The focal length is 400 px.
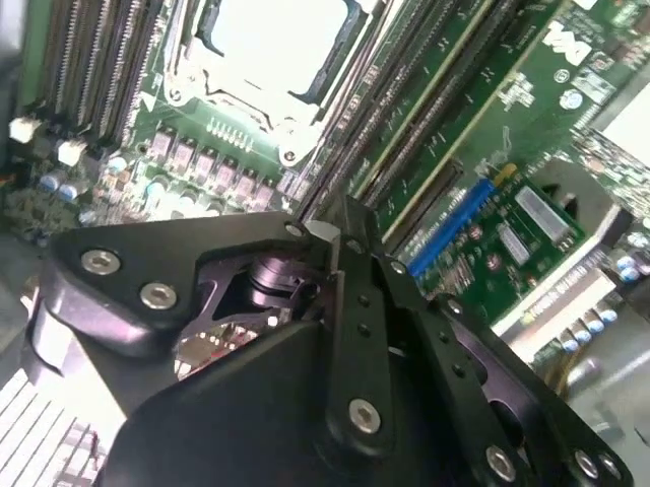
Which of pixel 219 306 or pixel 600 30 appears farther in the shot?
pixel 600 30

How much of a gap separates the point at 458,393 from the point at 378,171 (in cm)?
12.7

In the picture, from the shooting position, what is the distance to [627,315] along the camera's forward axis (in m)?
0.225

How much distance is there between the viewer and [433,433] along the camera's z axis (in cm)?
7.5

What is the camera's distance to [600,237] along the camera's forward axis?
0.415ft

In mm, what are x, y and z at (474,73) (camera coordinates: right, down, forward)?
(61, -68, 162)

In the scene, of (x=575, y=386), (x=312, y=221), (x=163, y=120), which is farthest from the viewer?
(x=575, y=386)

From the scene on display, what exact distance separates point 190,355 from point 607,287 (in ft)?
0.720

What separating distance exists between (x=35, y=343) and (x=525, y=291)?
0.140 metres

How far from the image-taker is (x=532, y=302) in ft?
0.460

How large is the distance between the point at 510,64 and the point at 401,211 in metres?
0.075

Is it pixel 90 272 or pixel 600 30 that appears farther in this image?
pixel 600 30

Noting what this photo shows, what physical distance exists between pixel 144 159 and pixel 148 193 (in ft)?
0.056

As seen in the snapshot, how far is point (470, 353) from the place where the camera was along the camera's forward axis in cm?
11.1

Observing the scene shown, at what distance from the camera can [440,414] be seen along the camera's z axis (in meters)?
0.076

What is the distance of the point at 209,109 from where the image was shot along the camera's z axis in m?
0.177

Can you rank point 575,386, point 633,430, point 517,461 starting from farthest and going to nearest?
point 575,386, point 633,430, point 517,461

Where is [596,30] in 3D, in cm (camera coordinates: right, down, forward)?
(10.7, -8.2, 15.6)

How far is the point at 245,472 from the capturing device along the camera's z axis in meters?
0.054

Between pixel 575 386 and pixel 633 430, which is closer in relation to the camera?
pixel 633 430

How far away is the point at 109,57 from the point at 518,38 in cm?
16.0

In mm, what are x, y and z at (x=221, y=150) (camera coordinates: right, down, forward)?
(-47, -42, 187)

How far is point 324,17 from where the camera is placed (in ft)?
0.496
